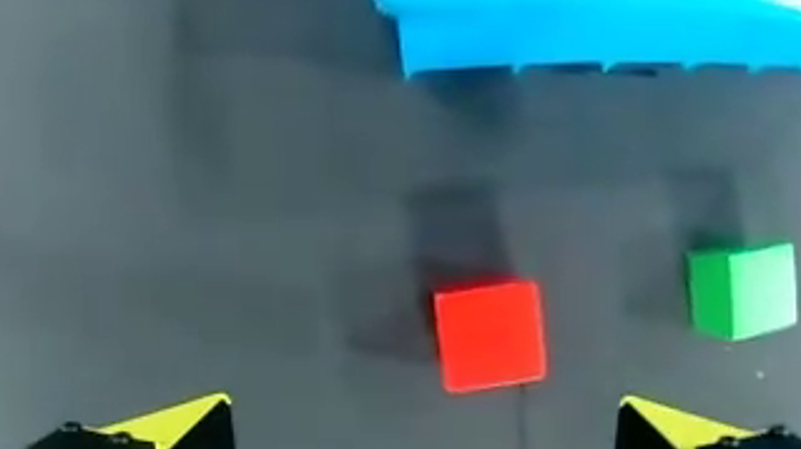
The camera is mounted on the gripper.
the red cube near 490,334 real width: 3.1cm
measured depth of the red cube near 490,334: 14.6cm
the blue box depth (from camera): 13.6cm
the green cube near 741,289 z-depth: 14.7cm
